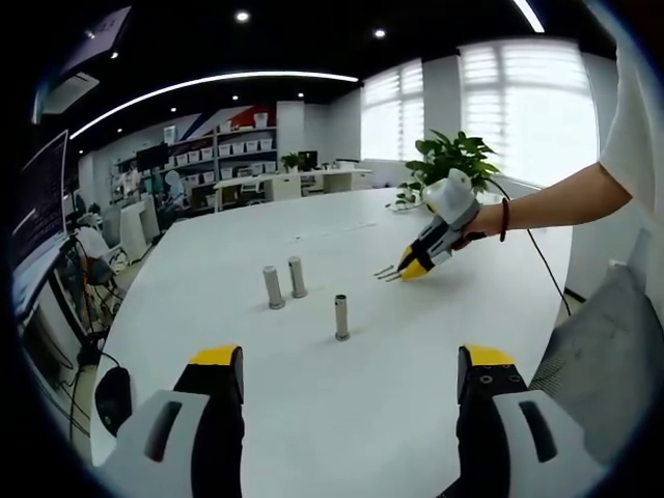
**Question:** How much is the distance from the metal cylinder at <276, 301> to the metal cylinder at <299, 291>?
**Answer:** Just about 4.3 centimetres.

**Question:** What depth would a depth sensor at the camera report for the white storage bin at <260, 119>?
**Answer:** 427.4 centimetres or so.

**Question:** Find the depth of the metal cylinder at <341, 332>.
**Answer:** The metal cylinder at <341, 332> sits about 26.1 centimetres away.

